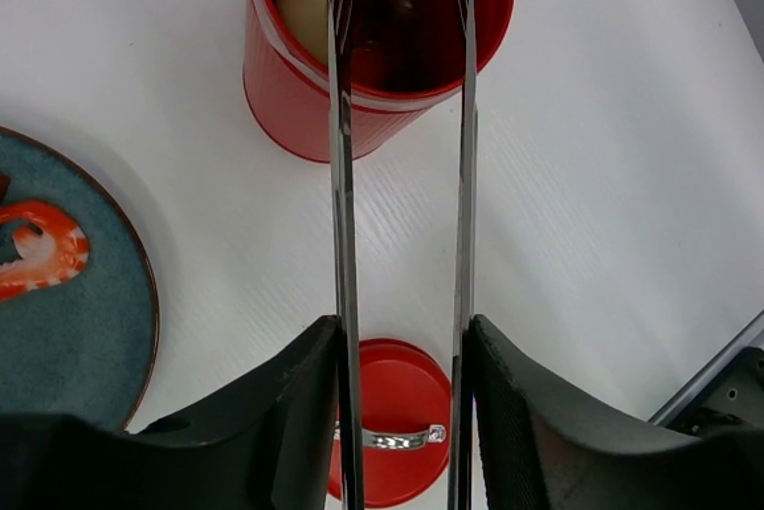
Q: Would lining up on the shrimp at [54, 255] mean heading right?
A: No.
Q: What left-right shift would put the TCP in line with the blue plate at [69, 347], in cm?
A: Left: 18.6cm.
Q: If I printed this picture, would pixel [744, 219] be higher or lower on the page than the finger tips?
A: Higher.
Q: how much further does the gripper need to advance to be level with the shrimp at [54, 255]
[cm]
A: 9.5cm.
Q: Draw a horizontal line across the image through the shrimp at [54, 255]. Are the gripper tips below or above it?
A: Below.
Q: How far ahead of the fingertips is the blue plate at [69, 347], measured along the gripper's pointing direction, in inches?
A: 2.5in.
